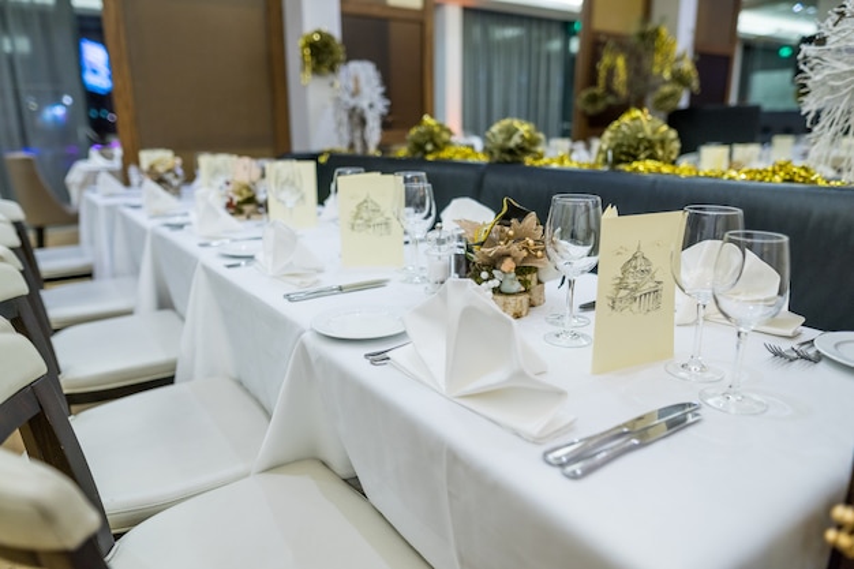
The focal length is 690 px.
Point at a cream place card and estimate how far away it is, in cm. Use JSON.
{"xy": [635, 291], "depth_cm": 92.4}
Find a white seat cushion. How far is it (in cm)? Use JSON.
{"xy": [169, 445], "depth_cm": 124.2}
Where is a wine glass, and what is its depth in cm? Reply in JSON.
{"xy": [748, 303], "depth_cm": 78.5}
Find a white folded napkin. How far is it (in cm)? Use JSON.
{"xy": [480, 360], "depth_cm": 84.6}
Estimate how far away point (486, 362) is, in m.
0.84
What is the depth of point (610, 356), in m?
0.91
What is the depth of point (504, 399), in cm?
82.1
